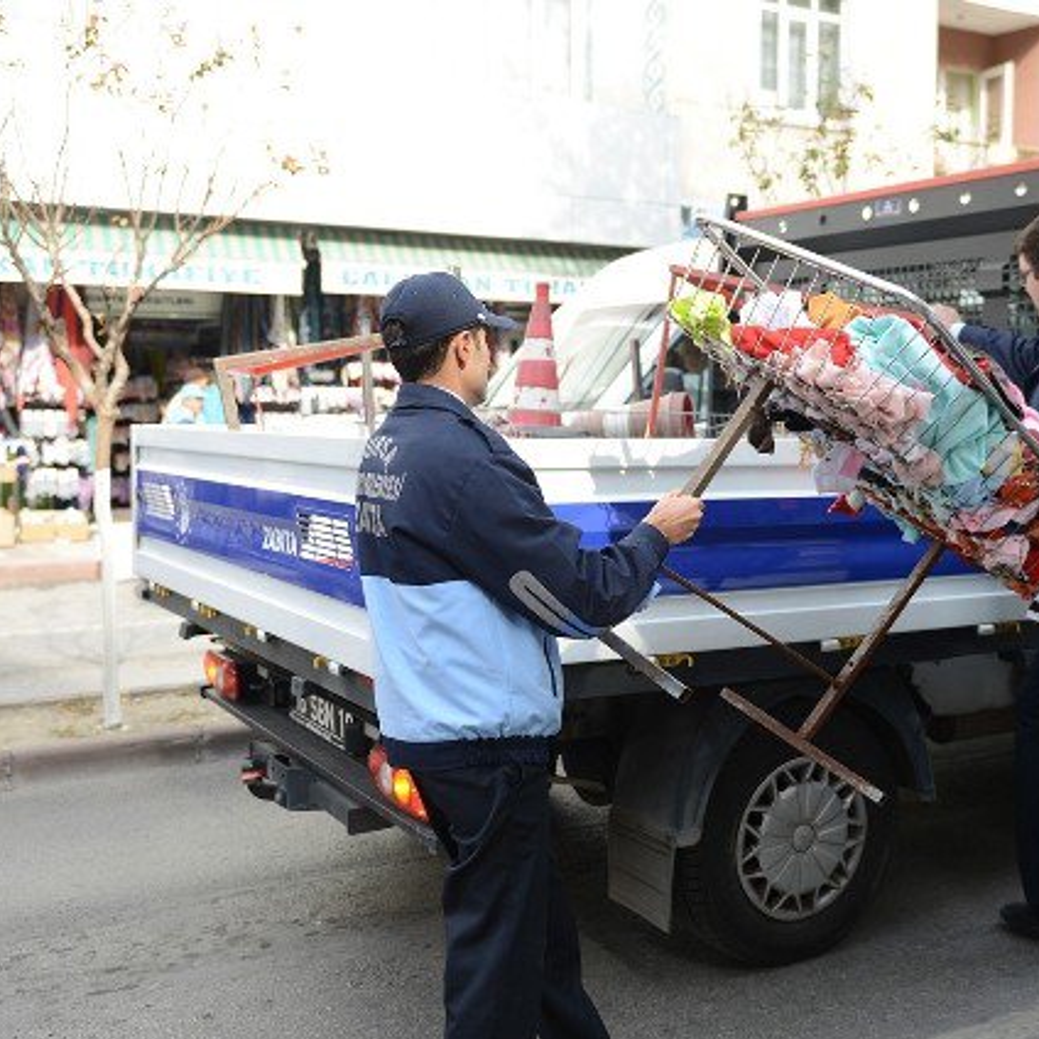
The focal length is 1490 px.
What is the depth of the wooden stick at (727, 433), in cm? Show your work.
Endpoints: (767, 378), (693, 497)
Physical span ≈ 31.8 cm
Span in pixels = √((767 - 693)² + (497 - 378)²) = 140 px
Distance from the camera = focal length × physical span / span in pixels = 1490 × 31.8 / 140 = 338.4 cm
